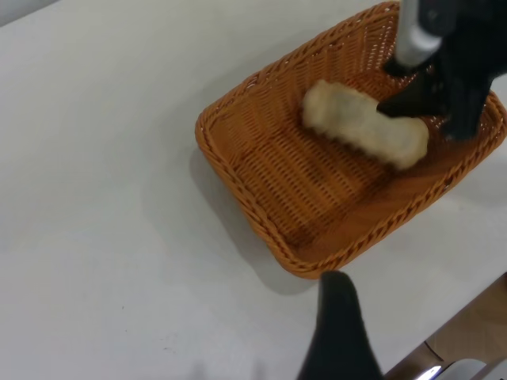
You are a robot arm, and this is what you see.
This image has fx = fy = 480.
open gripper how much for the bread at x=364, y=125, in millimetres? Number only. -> 55
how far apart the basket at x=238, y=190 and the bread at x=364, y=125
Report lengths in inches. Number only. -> 6.6
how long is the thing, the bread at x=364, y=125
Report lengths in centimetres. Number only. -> 14.3
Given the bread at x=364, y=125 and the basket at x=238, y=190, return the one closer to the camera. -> basket
